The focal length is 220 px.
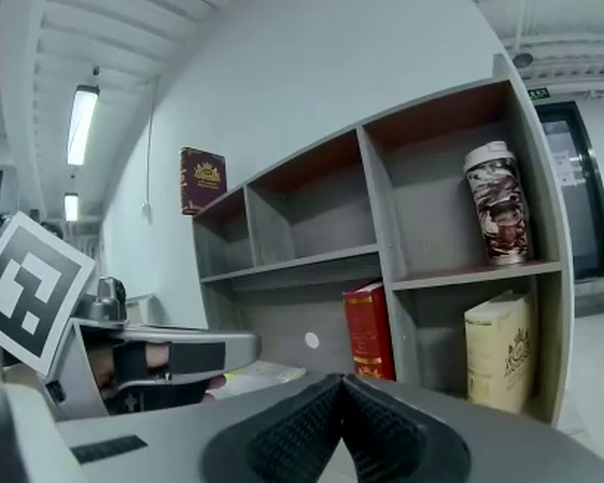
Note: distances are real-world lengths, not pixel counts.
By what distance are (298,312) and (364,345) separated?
13.09 inches

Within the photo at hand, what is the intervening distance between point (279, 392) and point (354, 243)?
0.435 meters

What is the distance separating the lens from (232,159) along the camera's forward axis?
81.6 cm

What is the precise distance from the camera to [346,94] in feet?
1.702

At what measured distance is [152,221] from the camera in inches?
56.24

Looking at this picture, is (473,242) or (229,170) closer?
(473,242)

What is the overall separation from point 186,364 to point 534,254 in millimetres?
448

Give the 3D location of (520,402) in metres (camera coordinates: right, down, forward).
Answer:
(0.354, 0.270, 0.200)

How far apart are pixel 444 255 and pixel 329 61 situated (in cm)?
61.6

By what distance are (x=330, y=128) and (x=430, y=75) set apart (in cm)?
27.2

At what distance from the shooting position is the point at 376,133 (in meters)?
0.364

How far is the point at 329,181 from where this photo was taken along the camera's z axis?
0.537 m

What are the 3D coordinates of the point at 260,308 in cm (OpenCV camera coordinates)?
(-14.0, 21.5, 71.0)

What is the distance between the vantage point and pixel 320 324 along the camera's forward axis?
56.7 centimetres

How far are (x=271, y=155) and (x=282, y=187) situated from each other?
0.524 feet

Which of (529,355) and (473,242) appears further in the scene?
(473,242)

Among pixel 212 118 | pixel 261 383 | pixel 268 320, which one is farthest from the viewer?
pixel 212 118

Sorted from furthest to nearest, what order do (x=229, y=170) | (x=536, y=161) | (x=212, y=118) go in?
(x=212, y=118) → (x=229, y=170) → (x=536, y=161)

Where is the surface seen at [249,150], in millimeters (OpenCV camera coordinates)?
(-183, -307, 749)

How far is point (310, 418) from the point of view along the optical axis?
0.074 metres

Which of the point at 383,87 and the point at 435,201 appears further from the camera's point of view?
the point at 383,87

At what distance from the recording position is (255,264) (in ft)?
1.688

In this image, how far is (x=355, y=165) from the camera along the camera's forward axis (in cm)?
48.7
